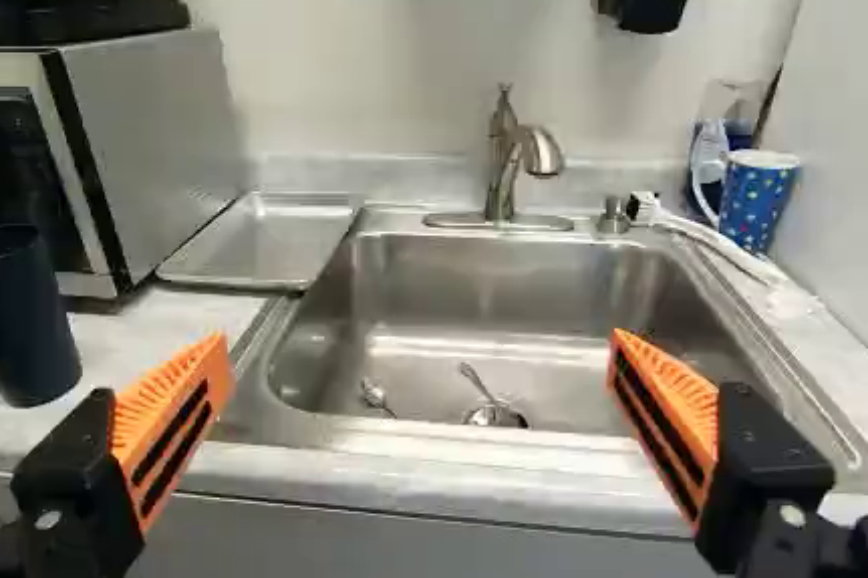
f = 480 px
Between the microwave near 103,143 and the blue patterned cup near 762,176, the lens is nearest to the microwave.
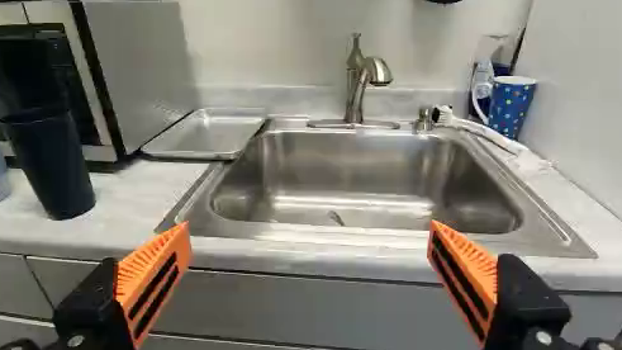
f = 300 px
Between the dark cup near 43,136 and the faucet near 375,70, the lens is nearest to the dark cup.
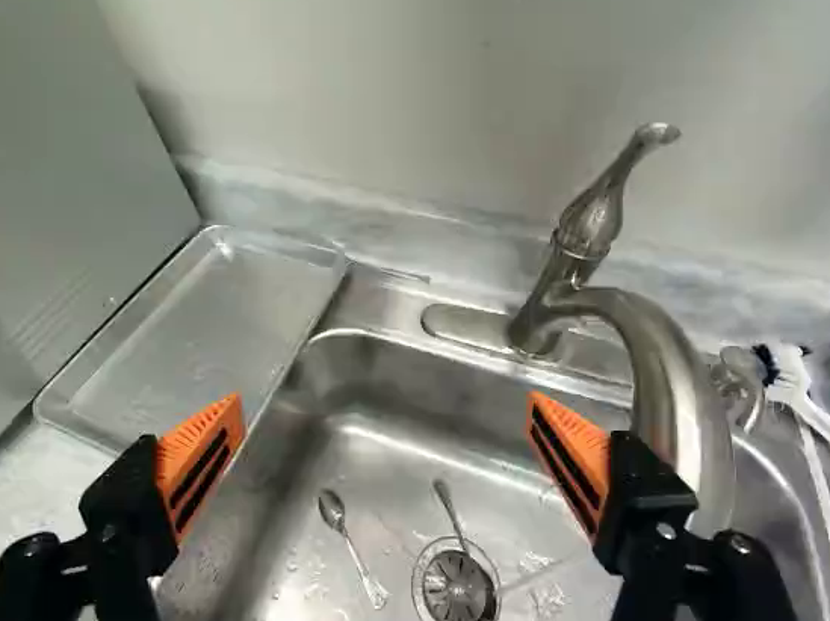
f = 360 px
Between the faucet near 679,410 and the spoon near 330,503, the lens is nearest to the faucet.
